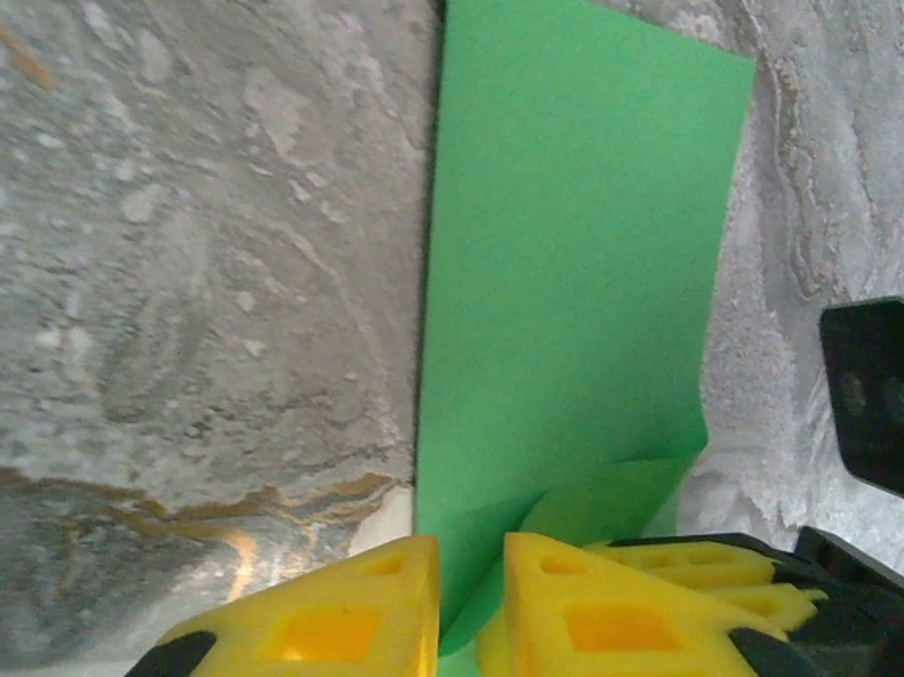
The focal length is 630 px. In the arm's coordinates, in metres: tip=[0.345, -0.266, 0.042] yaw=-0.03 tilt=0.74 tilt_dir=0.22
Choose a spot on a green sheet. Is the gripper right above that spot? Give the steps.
Green sheet: pixel (588, 123)
Spot straight below the gripper: (375, 502)
Offset right in the image ~ 0.049 m
Offset up in the image ~ 0.066 m
Image right, in the arm's axes = (cos(yaw), sin(yaw)) = (cos(-0.03), sin(-0.03)) = (1.000, -0.030)
Image up, in the arm's axes = (-sin(yaw), cos(yaw)) = (0.030, 1.000)
Move = offset right * image right + offset up * image up = 0.049 * (1.000, -0.030) + 0.066 * (0.030, 1.000) = (0.051, 0.065) m
New position = tip + move = (0.345, -0.266) + (0.051, 0.065) = (0.396, -0.201) m
Length of the move = sqrt(0.051**2 + 0.065**2) = 0.083 m
Lined up (within 0.02 m)? 0.083 >= 0.02, so no
